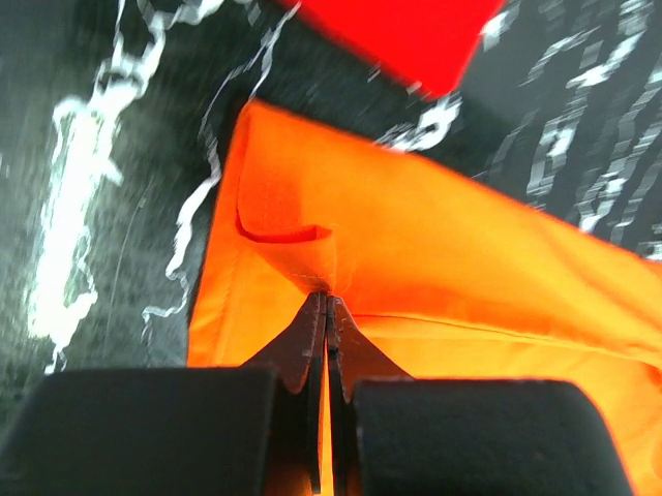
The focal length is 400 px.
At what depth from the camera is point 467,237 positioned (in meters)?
0.228

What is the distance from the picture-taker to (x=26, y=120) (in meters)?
0.143

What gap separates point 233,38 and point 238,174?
5.4cm

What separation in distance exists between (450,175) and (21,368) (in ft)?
0.734

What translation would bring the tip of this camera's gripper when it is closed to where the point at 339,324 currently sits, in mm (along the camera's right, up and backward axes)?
(4, -1, 39)

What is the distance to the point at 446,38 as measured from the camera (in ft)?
0.552

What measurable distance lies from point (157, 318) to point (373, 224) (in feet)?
0.374

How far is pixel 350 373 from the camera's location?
77mm

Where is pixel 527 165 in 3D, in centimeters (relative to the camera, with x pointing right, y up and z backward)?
(11.5, 5.1, -23.6)

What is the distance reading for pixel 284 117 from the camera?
0.175 m

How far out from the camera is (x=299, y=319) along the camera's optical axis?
0.114 m

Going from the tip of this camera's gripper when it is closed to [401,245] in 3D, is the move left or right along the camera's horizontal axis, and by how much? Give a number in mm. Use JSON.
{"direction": "right", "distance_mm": 39}

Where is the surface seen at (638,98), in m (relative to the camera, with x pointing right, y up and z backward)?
(0.191, 0.096, -0.248)

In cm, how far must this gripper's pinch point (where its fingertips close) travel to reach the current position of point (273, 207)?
5.9

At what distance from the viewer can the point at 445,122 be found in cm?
20.5

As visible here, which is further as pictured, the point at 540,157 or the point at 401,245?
the point at 540,157

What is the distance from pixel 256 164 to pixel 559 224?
19.9 centimetres

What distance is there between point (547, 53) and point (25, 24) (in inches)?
9.17

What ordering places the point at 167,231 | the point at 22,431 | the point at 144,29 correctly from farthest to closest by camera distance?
1. the point at 167,231
2. the point at 144,29
3. the point at 22,431

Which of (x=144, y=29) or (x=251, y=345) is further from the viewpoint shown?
(x=251, y=345)

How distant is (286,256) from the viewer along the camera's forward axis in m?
0.161

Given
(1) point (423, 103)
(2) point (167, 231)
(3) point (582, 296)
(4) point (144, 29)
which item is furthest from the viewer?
(3) point (582, 296)

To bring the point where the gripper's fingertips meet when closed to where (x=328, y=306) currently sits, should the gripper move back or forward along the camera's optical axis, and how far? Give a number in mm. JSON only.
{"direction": "back", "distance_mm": 21}

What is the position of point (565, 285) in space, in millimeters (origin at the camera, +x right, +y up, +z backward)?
(156, -23, -269)

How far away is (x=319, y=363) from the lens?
0.085 metres

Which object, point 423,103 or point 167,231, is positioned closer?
point 167,231

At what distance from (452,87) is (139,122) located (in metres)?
0.133
